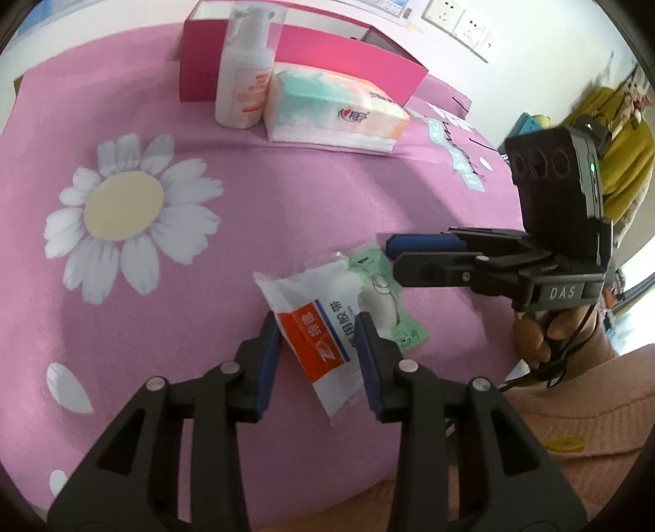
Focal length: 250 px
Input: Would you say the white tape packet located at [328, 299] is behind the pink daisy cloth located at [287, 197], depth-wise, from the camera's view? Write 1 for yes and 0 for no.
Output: 0
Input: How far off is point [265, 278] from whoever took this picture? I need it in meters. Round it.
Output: I'd say 0.14 m.
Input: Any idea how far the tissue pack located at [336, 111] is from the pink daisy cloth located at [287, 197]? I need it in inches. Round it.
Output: Just about 3 in.
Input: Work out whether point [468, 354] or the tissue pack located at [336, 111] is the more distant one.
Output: Probably the tissue pack located at [336, 111].
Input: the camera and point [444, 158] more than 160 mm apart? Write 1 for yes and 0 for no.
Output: 1
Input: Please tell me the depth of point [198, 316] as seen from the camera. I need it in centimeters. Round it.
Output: It's roughly 11 cm from the lens.
